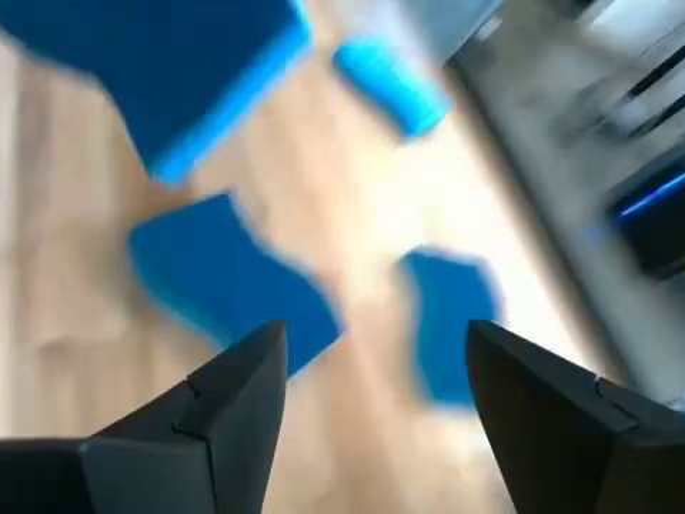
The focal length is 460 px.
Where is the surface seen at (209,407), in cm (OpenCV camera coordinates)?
(-1.9, 2.1, 6.5)

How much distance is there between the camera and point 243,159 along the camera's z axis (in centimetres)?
30.2

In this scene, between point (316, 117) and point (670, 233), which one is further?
point (670, 233)

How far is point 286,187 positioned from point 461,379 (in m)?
0.165

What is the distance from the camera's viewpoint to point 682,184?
243.6 centimetres

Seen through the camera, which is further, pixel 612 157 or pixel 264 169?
pixel 612 157

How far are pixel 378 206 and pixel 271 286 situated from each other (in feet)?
0.445

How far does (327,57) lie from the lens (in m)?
0.425

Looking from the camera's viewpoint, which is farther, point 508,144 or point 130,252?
point 508,144

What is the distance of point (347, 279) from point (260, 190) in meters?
0.079

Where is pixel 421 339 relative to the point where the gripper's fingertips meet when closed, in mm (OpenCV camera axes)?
(40, 34, 185)

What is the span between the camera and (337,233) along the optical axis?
1.017 ft

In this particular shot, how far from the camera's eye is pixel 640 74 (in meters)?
4.072

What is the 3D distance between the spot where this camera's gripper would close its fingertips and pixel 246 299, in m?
0.134

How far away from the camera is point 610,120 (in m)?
3.410

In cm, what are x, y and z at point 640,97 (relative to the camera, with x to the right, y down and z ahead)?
(242.4, -129.8, 374.2)

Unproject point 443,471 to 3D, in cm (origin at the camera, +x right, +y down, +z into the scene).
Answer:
(5.5, 11.8, 25.2)

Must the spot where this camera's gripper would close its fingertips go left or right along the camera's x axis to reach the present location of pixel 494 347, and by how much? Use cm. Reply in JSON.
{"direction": "right", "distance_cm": 1.9}

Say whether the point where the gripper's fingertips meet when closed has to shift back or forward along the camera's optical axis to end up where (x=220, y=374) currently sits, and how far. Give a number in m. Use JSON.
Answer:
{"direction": "back", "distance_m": 0.034}

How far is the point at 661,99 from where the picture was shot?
3.613 m

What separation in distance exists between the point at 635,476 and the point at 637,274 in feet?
9.726

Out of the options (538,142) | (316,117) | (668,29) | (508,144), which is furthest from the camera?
(668,29)

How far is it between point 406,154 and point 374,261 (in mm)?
134

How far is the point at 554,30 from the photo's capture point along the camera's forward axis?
443.3cm

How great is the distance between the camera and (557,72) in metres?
3.765

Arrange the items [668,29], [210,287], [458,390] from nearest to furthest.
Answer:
[210,287]
[458,390]
[668,29]

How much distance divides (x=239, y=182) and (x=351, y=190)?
88 millimetres
